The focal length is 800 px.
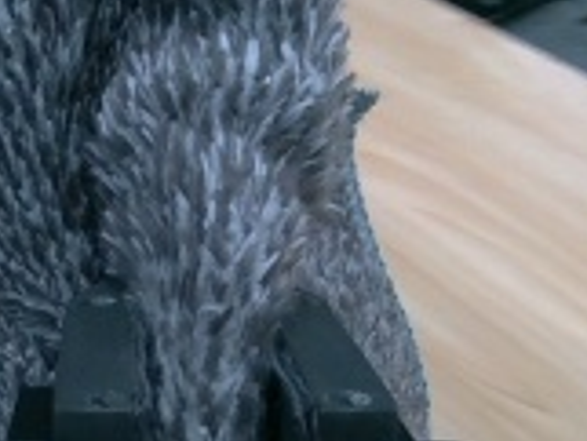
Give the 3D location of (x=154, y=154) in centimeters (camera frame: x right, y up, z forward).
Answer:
(-1.7, 0.8, 9.5)

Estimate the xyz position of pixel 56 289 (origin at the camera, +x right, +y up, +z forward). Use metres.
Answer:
(-0.033, -0.010, 0.107)

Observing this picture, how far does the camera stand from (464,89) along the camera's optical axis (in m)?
0.46

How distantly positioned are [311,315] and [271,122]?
0.93 inches

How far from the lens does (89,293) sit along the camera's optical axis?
3.70 inches

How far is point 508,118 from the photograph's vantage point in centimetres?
44.8

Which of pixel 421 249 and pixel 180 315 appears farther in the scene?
pixel 421 249

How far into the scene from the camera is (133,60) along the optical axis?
10.0 cm

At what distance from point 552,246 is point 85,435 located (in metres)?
0.34

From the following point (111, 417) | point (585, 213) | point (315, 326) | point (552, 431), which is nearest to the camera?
point (111, 417)

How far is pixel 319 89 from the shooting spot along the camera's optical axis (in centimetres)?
10.2

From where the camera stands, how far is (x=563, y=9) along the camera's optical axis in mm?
1715

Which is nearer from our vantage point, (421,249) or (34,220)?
(34,220)

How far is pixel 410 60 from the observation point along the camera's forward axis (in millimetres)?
481

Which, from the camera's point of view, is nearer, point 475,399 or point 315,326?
point 315,326

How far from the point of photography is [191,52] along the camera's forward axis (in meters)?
0.10

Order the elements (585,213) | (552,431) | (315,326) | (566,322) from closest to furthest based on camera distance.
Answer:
(315,326), (552,431), (566,322), (585,213)

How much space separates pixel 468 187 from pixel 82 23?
328 mm

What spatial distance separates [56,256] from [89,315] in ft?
0.07

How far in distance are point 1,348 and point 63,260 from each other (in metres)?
0.02

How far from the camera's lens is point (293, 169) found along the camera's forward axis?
0.10 meters

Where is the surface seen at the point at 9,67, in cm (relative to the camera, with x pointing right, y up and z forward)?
(-3.6, 2.0, 9.9)
